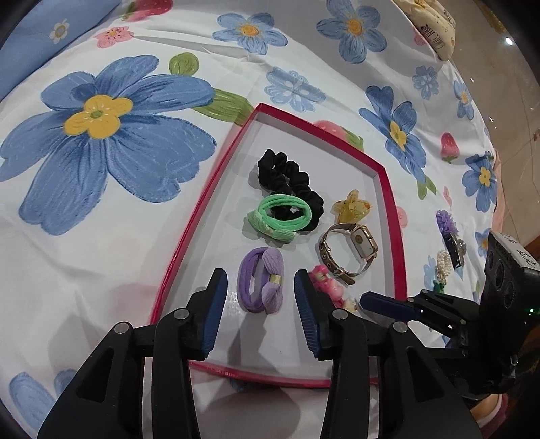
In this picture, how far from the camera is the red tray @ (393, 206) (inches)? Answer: The range from the camera to the red tray @ (393, 206) is 9.3 in.
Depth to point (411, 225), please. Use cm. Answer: From the lens, point (411, 225) is about 28.5 cm away.
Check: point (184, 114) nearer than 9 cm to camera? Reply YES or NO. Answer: NO
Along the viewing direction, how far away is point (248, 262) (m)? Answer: The range from the camera to point (248, 262) is 0.156 m.
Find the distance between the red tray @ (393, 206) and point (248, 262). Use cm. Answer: The distance from the red tray @ (393, 206) to point (248, 262) is 20.9 cm.
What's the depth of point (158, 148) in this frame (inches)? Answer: Looking through the camera, point (158, 148) is about 6.7 in away.
